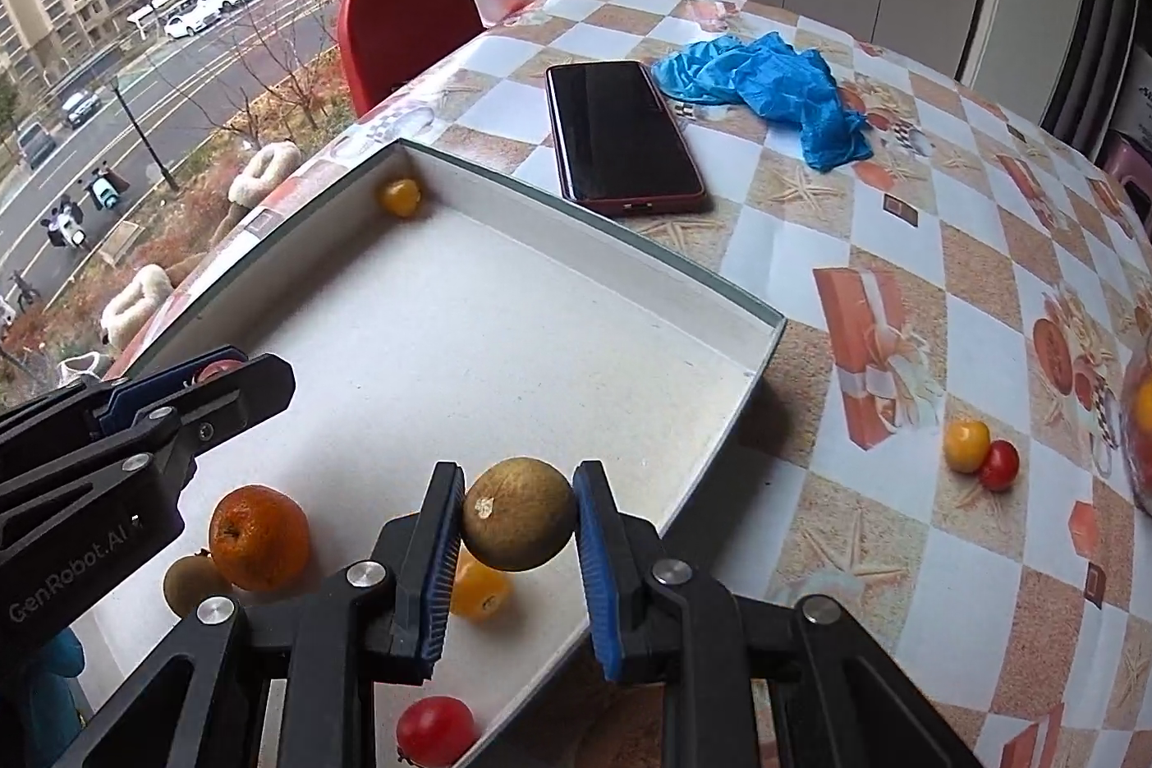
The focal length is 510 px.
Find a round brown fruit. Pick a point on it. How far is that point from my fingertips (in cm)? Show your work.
Where the fingertips would meet: at (520, 490), depth ≈ 12.9 cm
Round brown fruit: at (520, 511), depth ≈ 10.3 cm
Forward = object depth - fingertip depth = 10.3 - 12.9 = -2.6 cm
Right of the fingertips ≈ 0.0 cm
Down from the fingertips ≈ -0.3 cm
Distance = sqrt(forward^2 + right^2 + down^2) = sqrt((-2.6)^2 + 0.0^2 + (-0.3)^2) = 2.6 cm
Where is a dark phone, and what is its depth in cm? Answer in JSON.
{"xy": [621, 152], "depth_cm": 25.8}
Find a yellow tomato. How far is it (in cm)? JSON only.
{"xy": [479, 593], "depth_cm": 13.5}
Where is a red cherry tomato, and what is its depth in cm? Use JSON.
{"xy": [434, 730], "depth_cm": 11.2}
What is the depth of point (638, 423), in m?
0.179
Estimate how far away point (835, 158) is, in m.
0.249
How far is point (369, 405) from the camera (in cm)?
19.5
